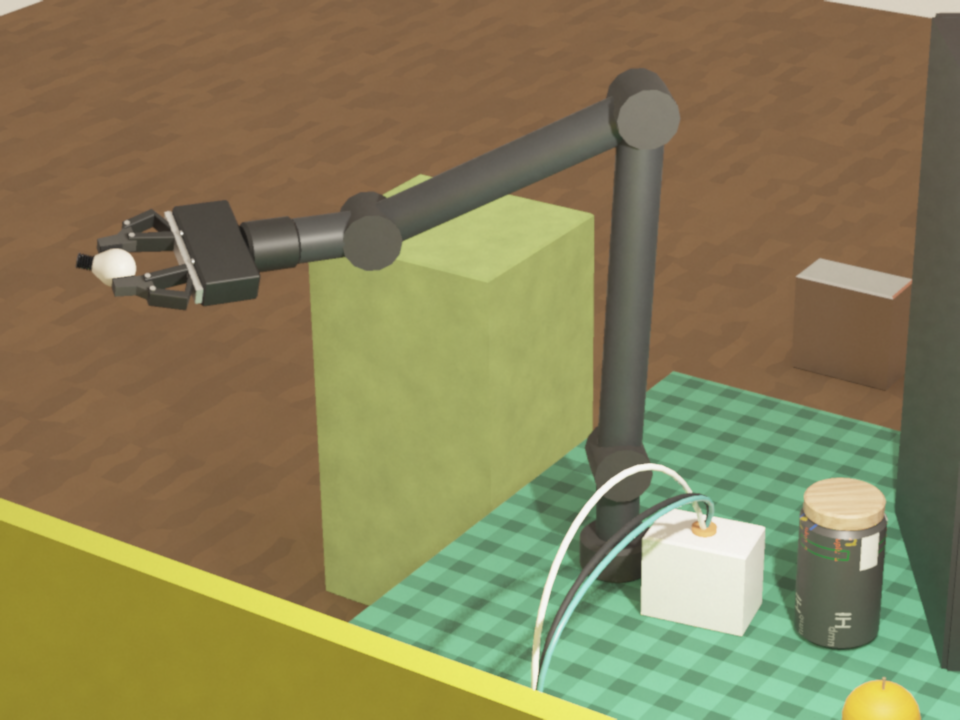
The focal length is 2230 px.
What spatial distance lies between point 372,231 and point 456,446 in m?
1.609

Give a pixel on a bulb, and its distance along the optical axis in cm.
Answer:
[107,264], 183.1 cm

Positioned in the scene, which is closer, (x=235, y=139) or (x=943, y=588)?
(x=943, y=588)

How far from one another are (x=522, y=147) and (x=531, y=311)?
1.607m

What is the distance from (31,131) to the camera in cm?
586.7

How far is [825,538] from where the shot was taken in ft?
6.071

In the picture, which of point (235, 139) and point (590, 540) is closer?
point (590, 540)

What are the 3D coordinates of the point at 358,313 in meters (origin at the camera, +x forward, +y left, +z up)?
(3.501, 0.191, 0.073)

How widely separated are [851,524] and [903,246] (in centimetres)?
333.7

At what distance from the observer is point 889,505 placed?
212.0 cm

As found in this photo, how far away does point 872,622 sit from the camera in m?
1.892

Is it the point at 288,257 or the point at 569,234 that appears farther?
the point at 569,234

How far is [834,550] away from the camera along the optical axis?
1.851 m

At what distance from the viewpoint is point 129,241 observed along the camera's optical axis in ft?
6.108

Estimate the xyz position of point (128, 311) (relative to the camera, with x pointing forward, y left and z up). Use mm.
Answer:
(4832, 762, 105)

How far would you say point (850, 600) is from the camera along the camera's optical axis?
1.871m

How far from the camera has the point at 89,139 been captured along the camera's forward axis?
5806 millimetres

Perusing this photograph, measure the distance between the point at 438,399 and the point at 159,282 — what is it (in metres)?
1.650
